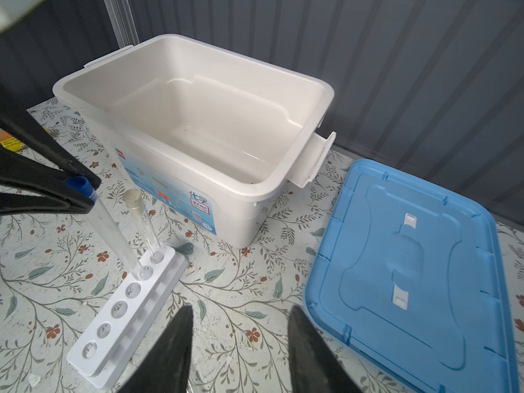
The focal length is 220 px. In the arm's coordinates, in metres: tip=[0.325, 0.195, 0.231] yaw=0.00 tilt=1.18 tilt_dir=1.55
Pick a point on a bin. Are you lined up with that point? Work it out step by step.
Bin: at (207, 119)
Going straight down, the gripper lands at: (228, 365)
Error right in the image ≈ -0.059 m
Error up in the image ≈ 0.396 m
Image right, in the arm's axes = (cos(yaw), sin(yaw)) = (cos(0.00), sin(0.00)) = (1.000, 0.000)
Image up, in the arm's axes = (-sin(yaw), cos(yaw)) = (0.000, 1.000)
Move = error right × image right + error up × image up = -0.059 × (1.000, 0.000) + 0.396 × (0.000, 1.000) = (-0.059, 0.396) m
Target = tip + move = (0.325, 0.195) + (-0.059, 0.396) = (0.266, 0.591) m
Distance to move = √((-0.059)² + 0.396²) = 0.400 m
Lined up (within 0.02 m)? 0.400 ≥ 0.02, so no
